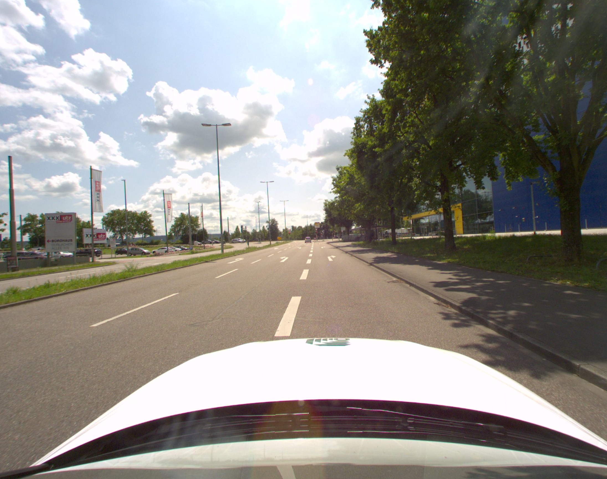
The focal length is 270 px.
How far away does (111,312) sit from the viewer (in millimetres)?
6329

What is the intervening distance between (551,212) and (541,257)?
22417 mm

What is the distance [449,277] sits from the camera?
8126 mm

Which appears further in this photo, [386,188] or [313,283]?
[386,188]

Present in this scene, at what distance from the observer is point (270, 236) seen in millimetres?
52233

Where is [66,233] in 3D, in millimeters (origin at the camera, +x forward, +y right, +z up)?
(31412, -25617, 691)

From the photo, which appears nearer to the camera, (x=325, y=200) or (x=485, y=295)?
(x=485, y=295)

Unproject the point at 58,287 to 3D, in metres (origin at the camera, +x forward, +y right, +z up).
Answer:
(9.40, -7.92, -1.55)

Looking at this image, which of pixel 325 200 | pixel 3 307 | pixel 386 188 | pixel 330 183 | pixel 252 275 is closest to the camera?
pixel 3 307

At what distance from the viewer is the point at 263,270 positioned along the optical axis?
13485 millimetres

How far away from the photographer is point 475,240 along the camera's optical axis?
61.2ft

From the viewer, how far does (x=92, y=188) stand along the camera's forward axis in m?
33.8

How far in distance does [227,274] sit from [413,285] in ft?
26.2

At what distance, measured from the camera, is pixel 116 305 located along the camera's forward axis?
6.98 metres

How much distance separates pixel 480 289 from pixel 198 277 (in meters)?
10.3

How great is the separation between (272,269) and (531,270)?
1039cm

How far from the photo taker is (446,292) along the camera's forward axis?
6.28 metres

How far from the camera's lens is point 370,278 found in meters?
9.62

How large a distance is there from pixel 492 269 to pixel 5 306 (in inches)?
544

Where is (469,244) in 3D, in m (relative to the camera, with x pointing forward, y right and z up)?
(17.63, 11.45, -0.36)

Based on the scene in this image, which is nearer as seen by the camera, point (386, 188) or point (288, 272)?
point (288, 272)

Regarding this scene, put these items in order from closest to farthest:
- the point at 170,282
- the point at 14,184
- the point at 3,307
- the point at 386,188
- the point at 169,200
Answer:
the point at 3,307 < the point at 170,282 < the point at 386,188 < the point at 14,184 < the point at 169,200

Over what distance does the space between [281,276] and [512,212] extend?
33312 mm
